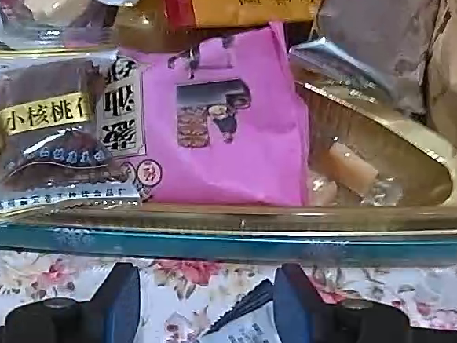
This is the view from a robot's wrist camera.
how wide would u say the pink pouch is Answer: 65 millimeters.
